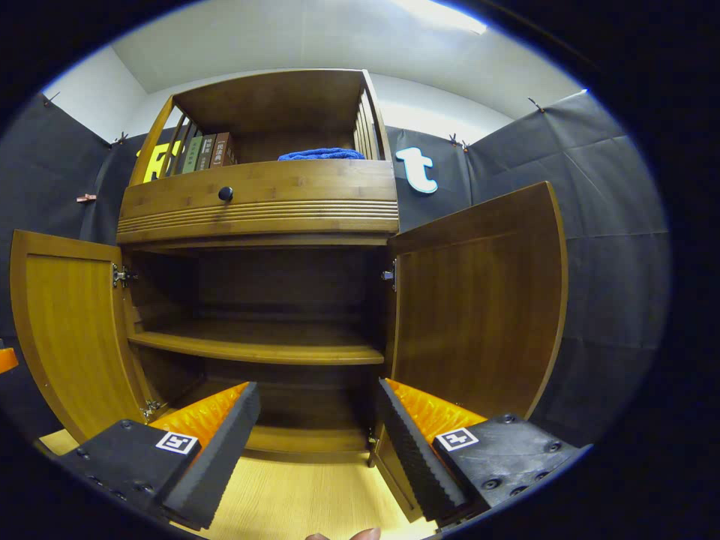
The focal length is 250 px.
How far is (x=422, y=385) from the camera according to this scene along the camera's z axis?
28.0cm

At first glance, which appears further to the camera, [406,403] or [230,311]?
[230,311]

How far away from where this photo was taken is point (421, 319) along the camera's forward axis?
30.5 centimetres

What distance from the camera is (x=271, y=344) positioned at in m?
0.435

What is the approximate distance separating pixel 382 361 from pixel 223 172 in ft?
1.570

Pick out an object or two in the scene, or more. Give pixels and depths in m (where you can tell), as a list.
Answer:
- folded cloth (322, 154): 0.468 m
- open top compartment held books (206, 152): 0.542 m
- floor (298, 495)

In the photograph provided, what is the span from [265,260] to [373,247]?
38.1cm

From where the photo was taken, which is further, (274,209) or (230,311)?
(230,311)

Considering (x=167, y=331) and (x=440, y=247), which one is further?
(x=167, y=331)

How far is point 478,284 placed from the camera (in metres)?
0.199

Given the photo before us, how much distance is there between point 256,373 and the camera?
0.689 meters

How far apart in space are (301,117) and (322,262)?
0.567 meters

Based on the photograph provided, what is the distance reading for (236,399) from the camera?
4.13 inches

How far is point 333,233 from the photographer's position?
0.381 metres

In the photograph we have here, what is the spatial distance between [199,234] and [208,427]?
356 millimetres

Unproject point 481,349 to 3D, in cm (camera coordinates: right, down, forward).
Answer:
(11.2, 7.8, 18.6)

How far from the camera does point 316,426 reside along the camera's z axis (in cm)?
51.0

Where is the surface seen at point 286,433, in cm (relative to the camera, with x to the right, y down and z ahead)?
(-16.2, 47.6, 45.9)
